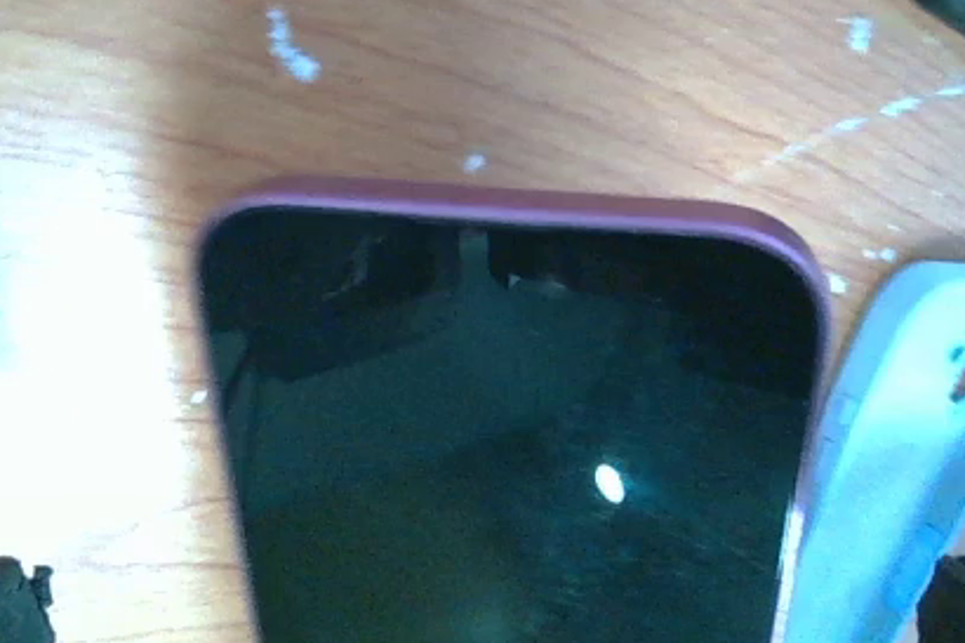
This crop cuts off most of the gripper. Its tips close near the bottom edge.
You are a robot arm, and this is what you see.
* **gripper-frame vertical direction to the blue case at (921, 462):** Down.
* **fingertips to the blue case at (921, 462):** 20.5 centimeters.
